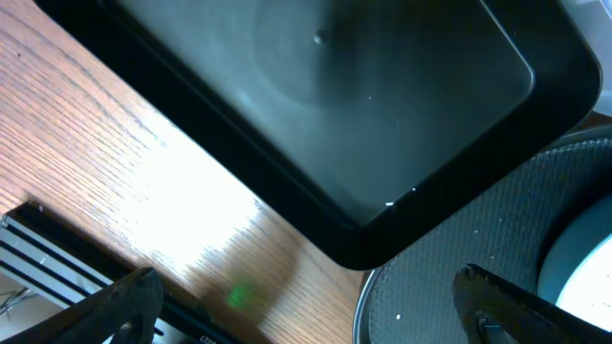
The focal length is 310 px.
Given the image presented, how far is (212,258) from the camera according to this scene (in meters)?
0.271

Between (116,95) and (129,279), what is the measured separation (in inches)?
7.34

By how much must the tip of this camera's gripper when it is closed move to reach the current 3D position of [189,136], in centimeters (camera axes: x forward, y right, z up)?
(9.1, -7.0, 5.6)

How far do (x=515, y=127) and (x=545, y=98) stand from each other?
23 millimetres

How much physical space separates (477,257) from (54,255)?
35.0 cm

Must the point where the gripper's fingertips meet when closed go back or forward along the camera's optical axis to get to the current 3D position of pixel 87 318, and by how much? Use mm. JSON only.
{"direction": "back", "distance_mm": 31}

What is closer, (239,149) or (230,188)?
(239,149)

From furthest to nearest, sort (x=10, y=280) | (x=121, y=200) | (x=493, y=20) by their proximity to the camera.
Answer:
1. (x=10, y=280)
2. (x=121, y=200)
3. (x=493, y=20)

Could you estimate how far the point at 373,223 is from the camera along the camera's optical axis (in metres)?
0.244

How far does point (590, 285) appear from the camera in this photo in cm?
25.2

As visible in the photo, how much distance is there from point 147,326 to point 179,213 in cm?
17.8

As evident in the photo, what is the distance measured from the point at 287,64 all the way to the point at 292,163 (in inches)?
2.75

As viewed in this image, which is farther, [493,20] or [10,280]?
[10,280]

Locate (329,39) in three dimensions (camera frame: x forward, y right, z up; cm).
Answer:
(19.8, 1.3, 8.5)

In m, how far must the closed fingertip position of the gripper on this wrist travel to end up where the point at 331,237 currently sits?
0.141

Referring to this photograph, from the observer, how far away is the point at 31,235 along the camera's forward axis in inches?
9.84

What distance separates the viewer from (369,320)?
27.7 cm

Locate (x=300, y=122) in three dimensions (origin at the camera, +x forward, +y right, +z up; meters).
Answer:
(0.219, -0.006, 0.035)

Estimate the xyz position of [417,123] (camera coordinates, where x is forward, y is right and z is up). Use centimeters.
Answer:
(21.6, 7.6, 3.4)

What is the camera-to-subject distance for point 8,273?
26.3 centimetres

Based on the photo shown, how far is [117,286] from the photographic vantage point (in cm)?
7.7

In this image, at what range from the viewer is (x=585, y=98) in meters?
0.170

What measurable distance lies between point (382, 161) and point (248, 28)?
0.128m

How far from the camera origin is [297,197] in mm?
234

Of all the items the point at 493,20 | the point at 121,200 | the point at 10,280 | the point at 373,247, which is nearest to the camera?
the point at 493,20

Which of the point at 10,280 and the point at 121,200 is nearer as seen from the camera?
the point at 121,200

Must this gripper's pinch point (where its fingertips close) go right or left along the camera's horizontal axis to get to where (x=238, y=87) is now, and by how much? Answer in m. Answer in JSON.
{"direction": "left", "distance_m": 0.047}
